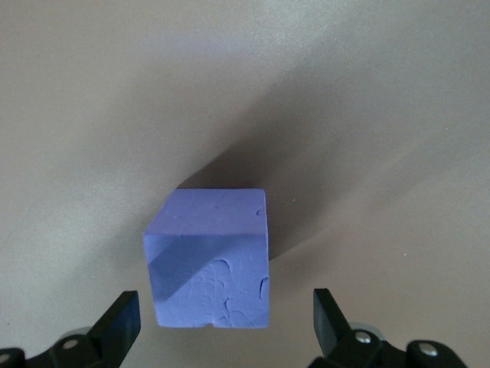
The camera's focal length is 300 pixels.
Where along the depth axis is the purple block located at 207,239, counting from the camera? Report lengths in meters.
0.146 meters.
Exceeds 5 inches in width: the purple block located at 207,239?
No.
